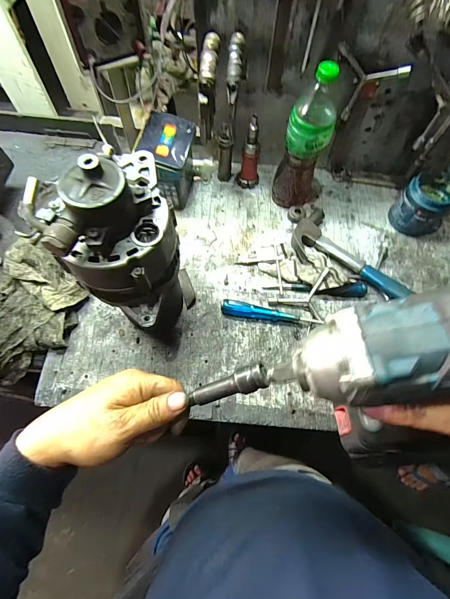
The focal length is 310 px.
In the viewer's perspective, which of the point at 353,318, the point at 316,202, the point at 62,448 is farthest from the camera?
the point at 316,202

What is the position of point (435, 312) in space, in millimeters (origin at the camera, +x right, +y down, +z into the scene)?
(120, 7, 174)

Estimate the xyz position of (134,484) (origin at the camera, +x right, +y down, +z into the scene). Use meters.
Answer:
(-0.366, 0.745, 1.234)

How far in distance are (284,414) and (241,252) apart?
1.057ft

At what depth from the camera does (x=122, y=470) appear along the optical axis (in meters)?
1.231

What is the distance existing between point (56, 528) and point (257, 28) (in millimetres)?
1528

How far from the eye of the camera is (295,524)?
0.884 feet

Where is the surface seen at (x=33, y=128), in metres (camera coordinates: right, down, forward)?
(-0.479, -0.428, 0.768)

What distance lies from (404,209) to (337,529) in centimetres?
59.3

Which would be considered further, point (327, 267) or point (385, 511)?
point (385, 511)

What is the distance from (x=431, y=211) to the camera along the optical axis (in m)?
0.582

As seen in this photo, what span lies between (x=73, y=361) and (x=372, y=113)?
28.69 inches

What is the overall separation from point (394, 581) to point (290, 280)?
45.5cm

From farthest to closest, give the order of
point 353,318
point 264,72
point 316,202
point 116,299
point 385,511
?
point 385,511, point 316,202, point 264,72, point 116,299, point 353,318

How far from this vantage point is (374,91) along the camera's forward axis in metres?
0.558

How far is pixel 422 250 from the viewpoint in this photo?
64.7cm

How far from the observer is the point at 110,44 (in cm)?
47.6

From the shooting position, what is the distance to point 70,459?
24.6 centimetres

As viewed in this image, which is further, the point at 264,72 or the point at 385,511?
the point at 385,511

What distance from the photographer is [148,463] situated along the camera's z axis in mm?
1275

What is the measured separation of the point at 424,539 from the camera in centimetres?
103.2

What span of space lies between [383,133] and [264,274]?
388 millimetres

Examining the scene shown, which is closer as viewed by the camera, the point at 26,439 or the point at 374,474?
the point at 26,439
